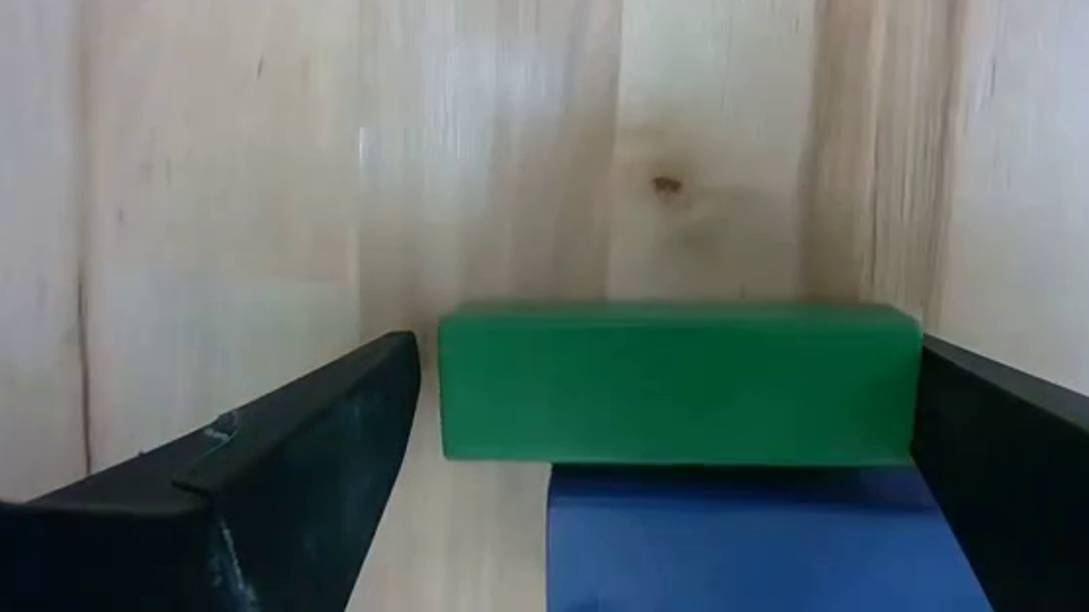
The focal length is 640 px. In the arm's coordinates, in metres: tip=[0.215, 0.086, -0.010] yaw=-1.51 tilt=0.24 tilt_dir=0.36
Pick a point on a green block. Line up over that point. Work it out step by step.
Green block: pixel (677, 384)
Where the gripper would land: (667, 363)
Offset right in the picture ≈ 0.001 m
Offset up in the picture ≈ 0.002 m
Picture right, in the arm's axes = (cos(yaw), sin(yaw)) = (cos(-1.51), sin(-1.51)) = (0.061, -0.998)
Picture up, in the arm's axes = (-sin(yaw), cos(yaw)) = (0.998, 0.061)
Move = offset right × picture right + offset up × picture up = 0.001 × (0.061, -0.998) + 0.002 × (0.998, 0.061) = (0.002, -0.001) m
Goal = tip + move = (0.215, 0.086) + (0.002, -0.001) = (0.217, 0.085) m
Distance to move = √(0.002² + (-0.001)²) = 0.002 m
Lined up to begin with (within 0.02 m)? 0.002 < 0.02, so yes
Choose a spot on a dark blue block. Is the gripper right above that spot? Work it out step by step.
Dark blue block: pixel (753, 538)
Where the gripper would land: (667, 363)
Offset right in the picture ≈ 0.014 m
Offset up in the picture ≈ -0.024 m
Picture right, in the arm's axes = (cos(yaw), sin(yaw)) = (cos(-1.51), sin(-1.51)) = (0.061, -0.998)
Picture up, in the arm's axes = (-sin(yaw), cos(yaw)) = (0.998, 0.061)
Move = offset right × picture right + offset up × picture up = 0.014 × (0.061, -0.998) + (-0.024) × (0.998, 0.061) = (-0.023, -0.015) m
Goal = tip + move = (0.215, 0.086) + (-0.023, -0.015) = (0.192, 0.071) m
Distance to move = √((-0.023)² + (-0.015)²) = 0.027 m
Lined up (within 0.02 m)? 0.027 ≥ 0.02, so no
